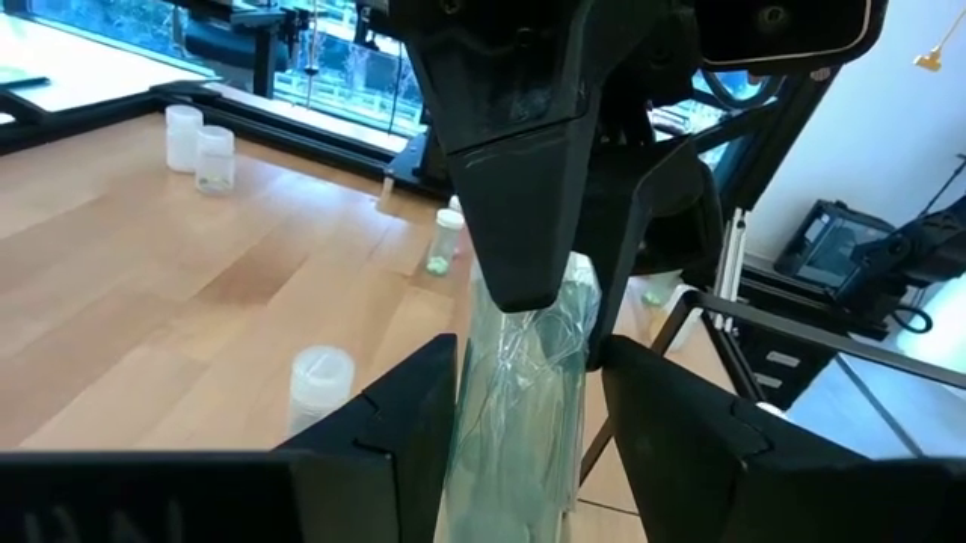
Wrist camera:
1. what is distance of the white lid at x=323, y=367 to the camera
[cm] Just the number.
26.2
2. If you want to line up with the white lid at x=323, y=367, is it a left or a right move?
left
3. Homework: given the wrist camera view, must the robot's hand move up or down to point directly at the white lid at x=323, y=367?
down
